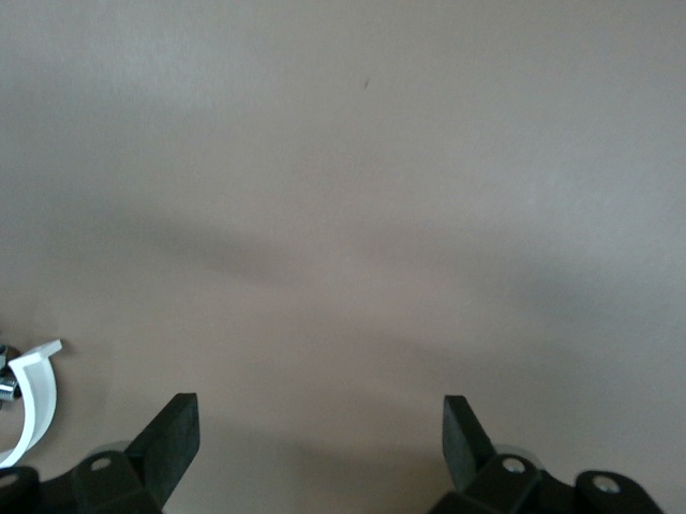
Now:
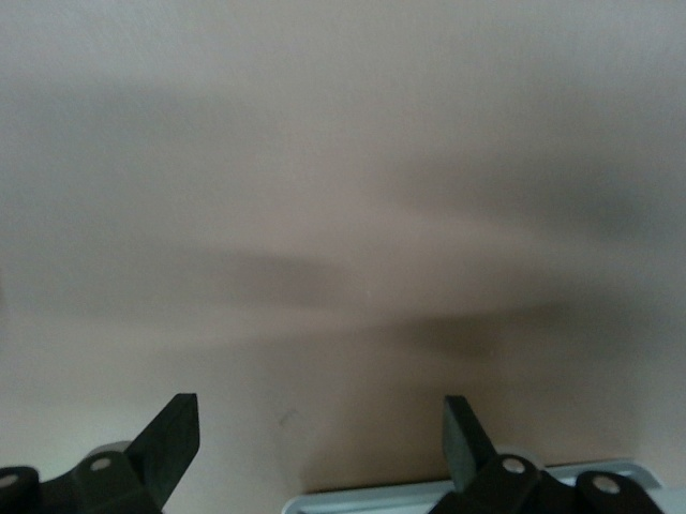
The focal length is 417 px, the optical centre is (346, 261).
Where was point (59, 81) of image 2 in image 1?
[207, 269]
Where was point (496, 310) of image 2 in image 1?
hidden
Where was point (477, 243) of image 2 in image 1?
[481, 418]
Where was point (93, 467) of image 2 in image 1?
on the gripper
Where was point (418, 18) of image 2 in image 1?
[466, 273]
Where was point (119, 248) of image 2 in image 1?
[212, 385]
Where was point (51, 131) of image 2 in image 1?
[189, 298]
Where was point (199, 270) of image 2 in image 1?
[271, 409]
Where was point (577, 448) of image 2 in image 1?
out of view
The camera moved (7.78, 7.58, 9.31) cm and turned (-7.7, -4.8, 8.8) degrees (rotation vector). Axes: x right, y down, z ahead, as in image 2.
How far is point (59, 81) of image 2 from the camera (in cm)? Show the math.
Match in image 1: (207, 269)
Lens distortion: small
With the camera's turn undone = (207, 269) rotated by (7.7, 4.8, -8.8) degrees = (243, 232)
Disparity in x = 243 - 59 = 184 px
Pixels from centre = 243 - 346 = -103 px
Depth = (focal length · move right - pixels from centre · move ahead) / disparity = (417 · 7.78 - (-103) · 9.31) / 184 = (3244.26 - (-958.93)) / 184 = 4203.19 / 184 = 22.8 cm
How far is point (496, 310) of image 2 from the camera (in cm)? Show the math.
Match in image 1: hidden, so can't triangulate
Depth by eye ≈ 27.6 cm
